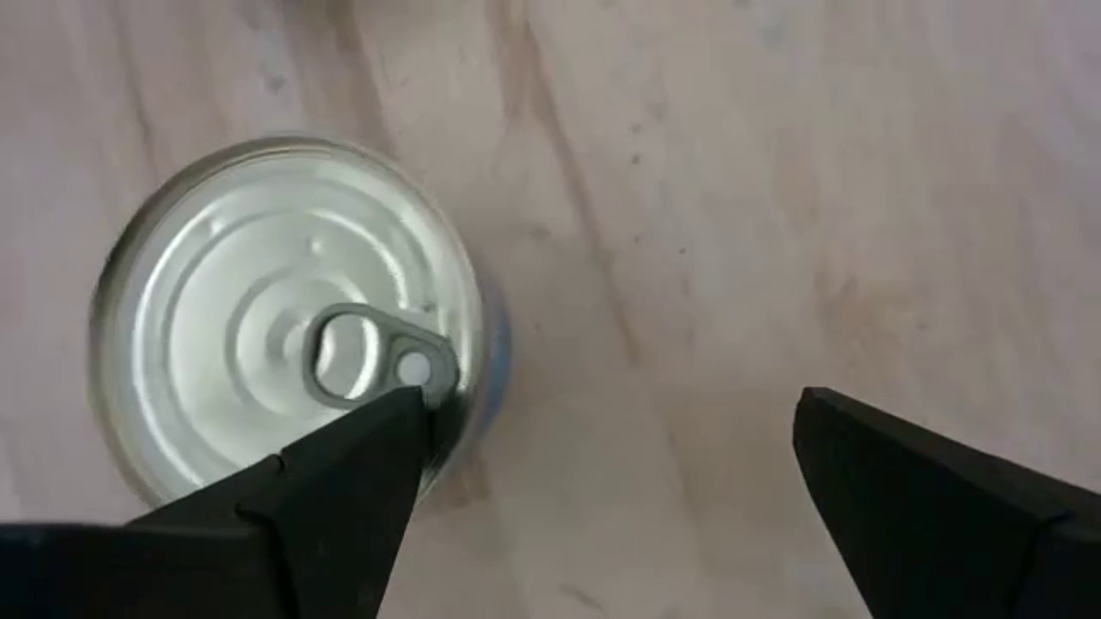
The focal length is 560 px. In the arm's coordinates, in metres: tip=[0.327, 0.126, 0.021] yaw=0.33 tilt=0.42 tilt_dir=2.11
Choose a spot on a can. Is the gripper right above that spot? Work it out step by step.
Can: pixel (288, 229)
Where the gripper would land: (607, 397)
Offset right in the image ≈ -0.059 m
Offset up in the image ≈ 0.033 m
Image right, in the arm's axes = (cos(yaw), sin(yaw)) = (cos(0.33), sin(0.33)) = (0.946, 0.324)
Image up, in the arm's axes = (-sin(yaw), cos(yaw)) = (-0.324, 0.946)
Move = offset right × image right + offset up × image up = -0.059 × (0.946, 0.324) + 0.033 × (-0.324, 0.946) = (-0.067, 0.012) m
Target = tip + move = (0.327, 0.126) + (-0.067, 0.012) = (0.260, 0.138) m
Length of the move = √((-0.067)² + 0.012²) = 0.068 m
Lined up (within 0.02 m)? 0.068 ≥ 0.02, so no
